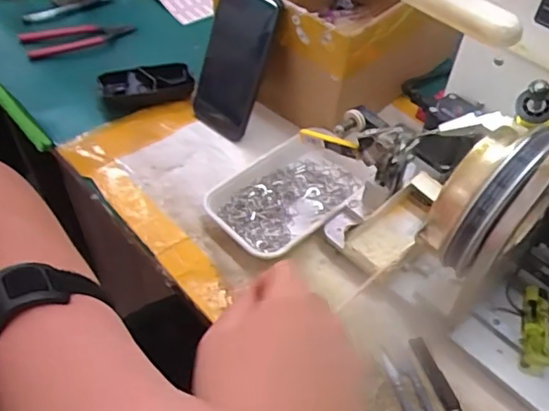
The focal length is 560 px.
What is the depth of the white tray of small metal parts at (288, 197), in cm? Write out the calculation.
Opposite edges: (241, 247), (358, 160)
Physical size across the view ≈ 14.6 cm
Apparent size = √((358 − 241)² + (247 − 160)²) = 146 px
Distance from the camera = focal length × physical size ÷ apparent size = 560 × 14.6 ÷ 146 = 56.0 cm
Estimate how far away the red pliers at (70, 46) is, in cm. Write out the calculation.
Opposite edges: (25, 43), (135, 27)
Physical size across the view ≈ 14.2 cm
Apparent size = √((135 − 25)² + (43 − 27)²) = 111 px
Distance from the camera = focal length × physical size ÷ apparent size = 560 × 14.2 ÷ 111 = 71.6 cm
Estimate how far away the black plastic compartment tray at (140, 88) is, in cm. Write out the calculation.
Opposite edges: (101, 96), (194, 80)
Physical size across the view ≈ 11.0 cm
Apparent size = √((194 − 101)² + (96 − 80)²) = 94 px
Distance from the camera = focal length × physical size ÷ apparent size = 560 × 11.0 ÷ 94 = 65.5 cm
